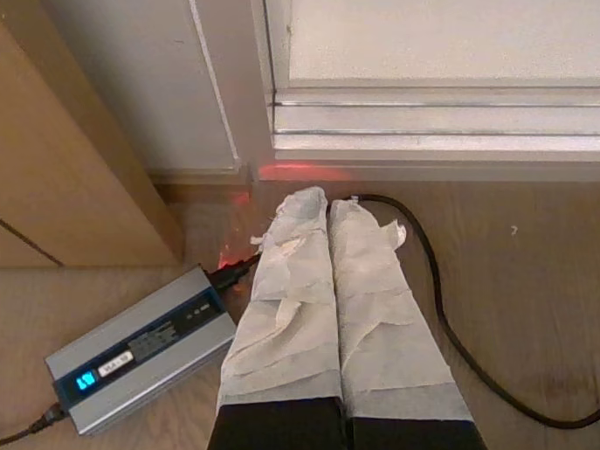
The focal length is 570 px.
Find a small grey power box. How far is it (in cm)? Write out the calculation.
Position in the image: (148, 348)
Edges: (60, 402), (222, 304)
Span in the image = sqrt((222 - 60)^2 + (402 - 304)^2) = 189 px
Actual span: about 22.0 cm
Depth = focal length * actual span / span in the image = 570 * 22.0 / 189 = 66.3 cm
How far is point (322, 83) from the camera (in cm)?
76.0
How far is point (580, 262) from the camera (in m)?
0.727
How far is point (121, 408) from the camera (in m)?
0.657
